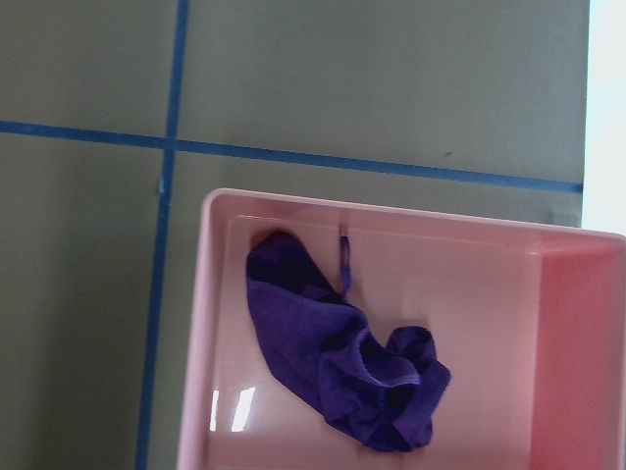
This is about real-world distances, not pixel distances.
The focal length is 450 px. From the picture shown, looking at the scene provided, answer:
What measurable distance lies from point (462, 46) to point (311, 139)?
0.582 ft

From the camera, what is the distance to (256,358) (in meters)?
0.411

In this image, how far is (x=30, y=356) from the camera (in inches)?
15.42

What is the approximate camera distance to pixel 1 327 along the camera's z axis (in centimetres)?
39.0

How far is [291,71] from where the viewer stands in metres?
0.425

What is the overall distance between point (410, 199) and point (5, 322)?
14.85 inches

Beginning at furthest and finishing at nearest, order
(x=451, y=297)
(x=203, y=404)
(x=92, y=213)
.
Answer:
(x=451, y=297) > (x=92, y=213) > (x=203, y=404)

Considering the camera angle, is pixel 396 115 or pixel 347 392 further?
pixel 396 115

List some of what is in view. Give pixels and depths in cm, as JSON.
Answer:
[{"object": "purple cloth", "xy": [342, 353], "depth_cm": 36.5}]

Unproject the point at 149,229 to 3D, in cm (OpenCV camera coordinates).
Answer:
(-14.6, -0.5, 40.6)

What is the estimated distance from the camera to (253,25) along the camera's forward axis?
0.422 metres

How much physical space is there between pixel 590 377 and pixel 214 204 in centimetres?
33.0

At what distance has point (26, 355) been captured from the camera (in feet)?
1.283

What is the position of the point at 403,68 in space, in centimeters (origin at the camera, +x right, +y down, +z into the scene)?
(8.7, -16.1, 43.7)

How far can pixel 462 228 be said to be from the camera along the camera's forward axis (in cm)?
36.0

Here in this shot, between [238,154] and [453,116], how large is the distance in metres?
0.211

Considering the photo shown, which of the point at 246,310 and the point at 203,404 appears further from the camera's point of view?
the point at 246,310

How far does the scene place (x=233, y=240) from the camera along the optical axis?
0.412m
